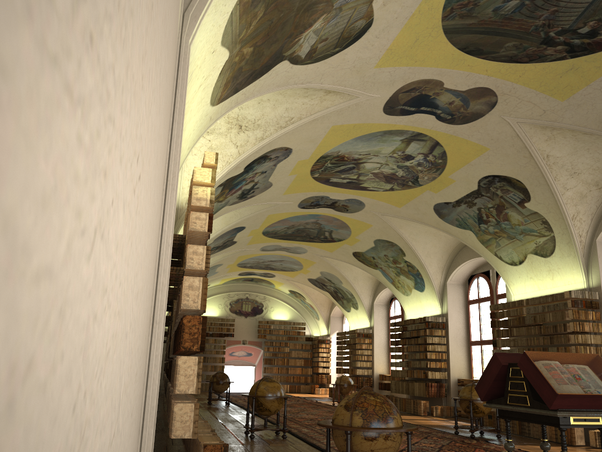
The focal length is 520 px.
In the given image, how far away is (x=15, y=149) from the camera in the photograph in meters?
0.33

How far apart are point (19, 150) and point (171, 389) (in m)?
11.0

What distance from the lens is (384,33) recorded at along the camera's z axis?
8692 mm

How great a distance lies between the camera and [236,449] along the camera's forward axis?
10673mm

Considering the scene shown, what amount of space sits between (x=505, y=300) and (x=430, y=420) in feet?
16.9

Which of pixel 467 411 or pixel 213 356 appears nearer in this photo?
pixel 467 411

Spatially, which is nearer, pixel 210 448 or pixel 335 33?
pixel 210 448

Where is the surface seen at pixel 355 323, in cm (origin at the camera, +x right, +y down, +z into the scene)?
(324, 522, 3110)

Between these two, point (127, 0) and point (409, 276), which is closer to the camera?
point (127, 0)

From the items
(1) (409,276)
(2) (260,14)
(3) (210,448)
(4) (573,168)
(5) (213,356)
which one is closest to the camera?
(2) (260,14)

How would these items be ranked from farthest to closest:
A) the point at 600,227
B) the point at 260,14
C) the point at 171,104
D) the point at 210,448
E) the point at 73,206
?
1. the point at 600,227
2. the point at 210,448
3. the point at 260,14
4. the point at 171,104
5. the point at 73,206

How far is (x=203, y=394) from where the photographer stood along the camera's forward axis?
3049cm

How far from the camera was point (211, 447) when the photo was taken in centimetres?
694

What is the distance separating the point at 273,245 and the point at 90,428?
81.1 ft

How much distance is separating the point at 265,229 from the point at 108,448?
68.6ft

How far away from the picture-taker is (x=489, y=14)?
8704 millimetres

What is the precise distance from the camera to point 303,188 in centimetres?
1697

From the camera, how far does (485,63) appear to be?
1014 centimetres

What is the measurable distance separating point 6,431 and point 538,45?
1082 cm

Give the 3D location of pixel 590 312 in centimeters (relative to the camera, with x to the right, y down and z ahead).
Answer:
(754, 197, 1357)

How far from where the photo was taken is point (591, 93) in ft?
34.1

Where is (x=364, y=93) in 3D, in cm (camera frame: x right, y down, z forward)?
(133, -298, 1086)

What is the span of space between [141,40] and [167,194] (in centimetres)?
286
